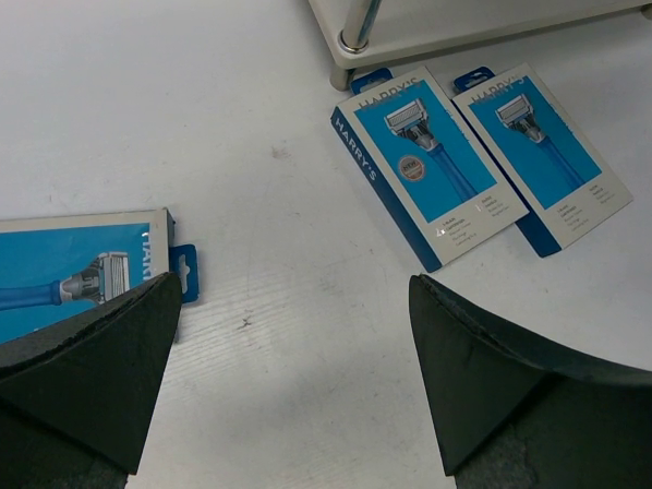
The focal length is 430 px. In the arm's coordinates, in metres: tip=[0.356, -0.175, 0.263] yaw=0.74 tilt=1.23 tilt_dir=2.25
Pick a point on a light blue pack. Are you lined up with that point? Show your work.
Light blue pack: at (447, 194)
Where the gripper would land if lowered vertically: (265, 344)
Error right in the image ≈ 0.166 m
Error up in the image ≈ 0.139 m
Image right, in the arm's axes = (cos(yaw), sin(yaw)) = (cos(0.74), sin(0.74)) = (0.738, 0.674)
Image up, in the arm's axes = (-sin(yaw), cos(yaw)) = (-0.674, 0.738)
Move = error right · image right + error up · image up = 0.166 · (0.738, 0.674) + 0.139 · (-0.674, 0.738) = (0.029, 0.214) m
Target = tip + move = (0.356, -0.175) + (0.029, 0.214) = (0.385, 0.039) m
Distance to move = √(0.029² + 0.214²) = 0.216 m
Lined up (within 0.02 m)? 0.216 ≥ 0.02, so no
